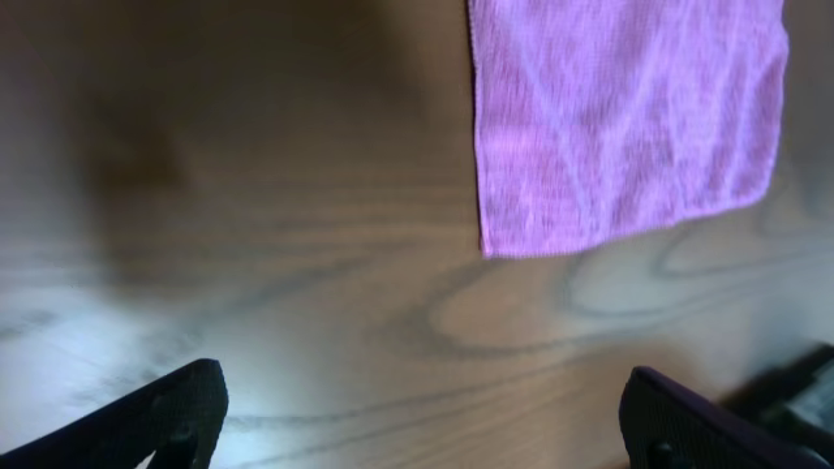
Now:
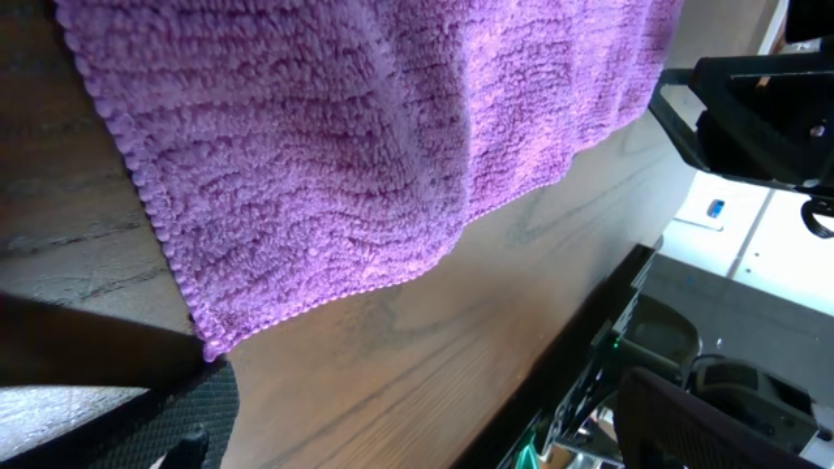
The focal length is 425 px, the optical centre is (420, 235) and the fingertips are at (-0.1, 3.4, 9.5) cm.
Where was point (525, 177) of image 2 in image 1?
[648, 217]
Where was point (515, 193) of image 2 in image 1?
[642, 227]
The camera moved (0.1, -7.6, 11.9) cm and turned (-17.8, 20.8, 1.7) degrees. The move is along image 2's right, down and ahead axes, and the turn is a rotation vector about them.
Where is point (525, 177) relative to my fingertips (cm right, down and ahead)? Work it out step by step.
In image 1: (648, 217)
Lens distortion: small
With the camera's turn undone = (648, 217) rotated by (17.8, -20.8, -1.7) degrees = (480, 83)
Disparity in y = 83 - 177 = -94 px
Pixels from centre = 83 - 235 = -152 px
Depth = (focal length × move down - pixels from centre × move ahead) / disparity = (425 × (-7.6) - (-152) × 11.9) / (-94) = (-3230 - (-1808.8)) / (-94) = -1421.2 / (-94) = 15.1 cm
Right of the camera = (x - centre x) × depth / focal length = (525 - 420) × 15.1 / 425 = 3.7 cm
Down from the camera = (y - centre y) × depth / focal length = (177 - 235) × 15.1 / 425 = -2.1 cm
Offset = (right, down, depth) - fingertips = (3.7, -2.1, 15.1) - (-0.1, 3.4, 9.5) = (3.8, -5.5, 5.6) cm
Between the fingers? no
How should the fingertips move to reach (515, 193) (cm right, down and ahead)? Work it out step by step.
In image 1: (642, 227)
Lens distortion: small
With the camera's turn undone = (642, 227) rotated by (17.8, -20.8, -1.7) degrees = (474, 93)
Disparity in y = 93 - 193 = -100 px
Pixels from centre = 93 - 235 = -142 px
Depth = (focal length × move down - pixels from centre × move ahead) / disparity = (425 × (-7.6) - (-142) × 11.9) / (-100) = (-3230 - (-1689.8)) / (-100) = -1540.2 / (-100) = 15.4 cm
Right of the camera = (x - centre x) × depth / focal length = (515 - 420) × 15.4 / 425 = 3.4 cm
Down from the camera = (y - centre y) × depth / focal length = (193 - 235) × 15.4 / 425 = -1.5 cm
Offset = (right, down, depth) - fingertips = (3.4, -1.5, 15.4) - (-0.1, 3.4, 9.5) = (3.5, -4.9, 5.9) cm
Between the fingers? no
